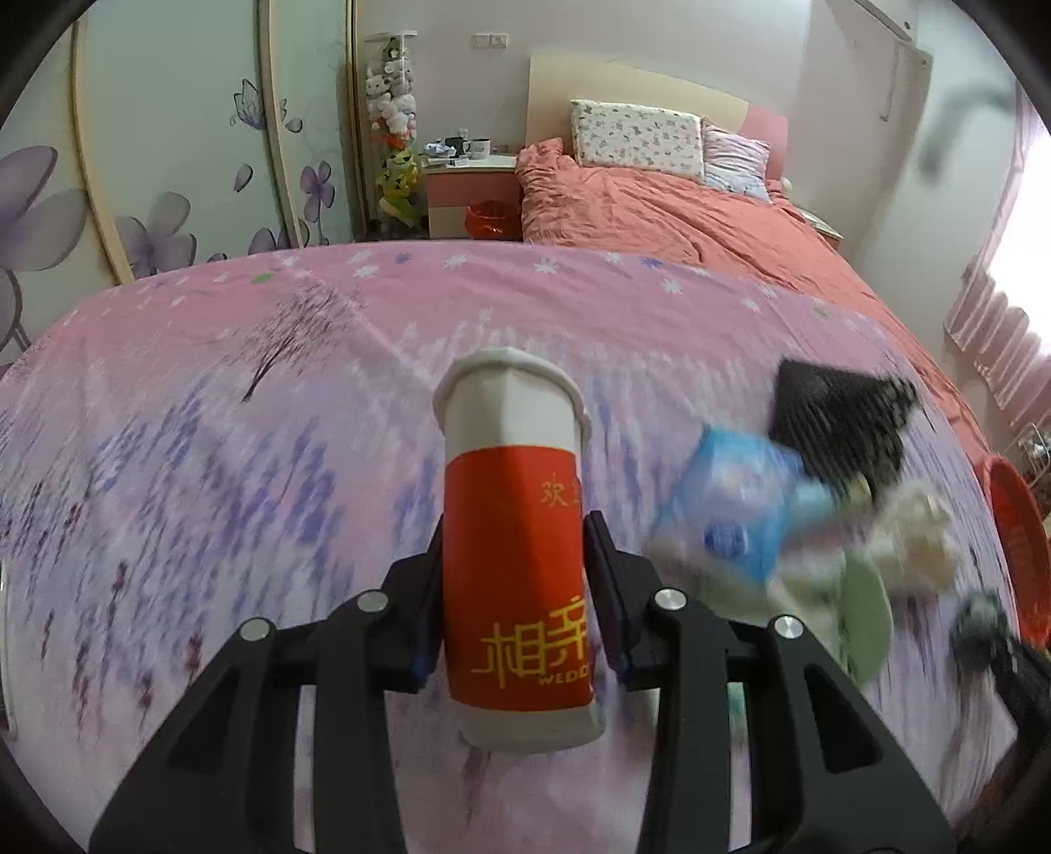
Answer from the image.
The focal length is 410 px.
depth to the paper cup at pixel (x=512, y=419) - 9.7 centimetres.
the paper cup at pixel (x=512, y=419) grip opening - 3.2 centimetres.
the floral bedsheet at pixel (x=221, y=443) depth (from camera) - 18.2 centimetres.
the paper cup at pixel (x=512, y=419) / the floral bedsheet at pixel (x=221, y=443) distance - 18.8 centimetres.
